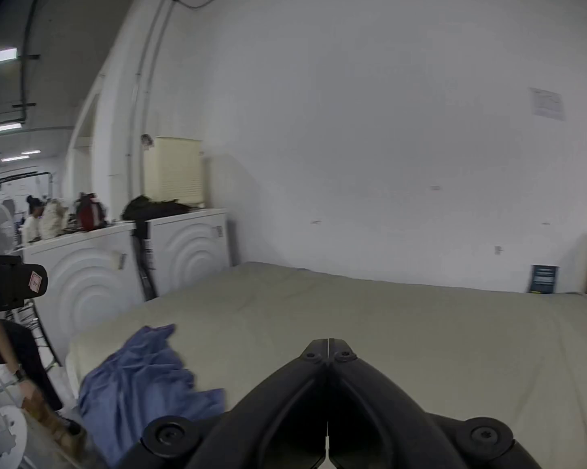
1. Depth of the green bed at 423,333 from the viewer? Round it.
57 cm
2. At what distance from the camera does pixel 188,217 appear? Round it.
121 cm
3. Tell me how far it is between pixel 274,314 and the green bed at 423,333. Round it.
50 cm
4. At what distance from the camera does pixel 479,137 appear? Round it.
78 cm
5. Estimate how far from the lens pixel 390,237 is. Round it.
108 cm
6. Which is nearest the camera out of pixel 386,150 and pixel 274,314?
Pixel 274,314
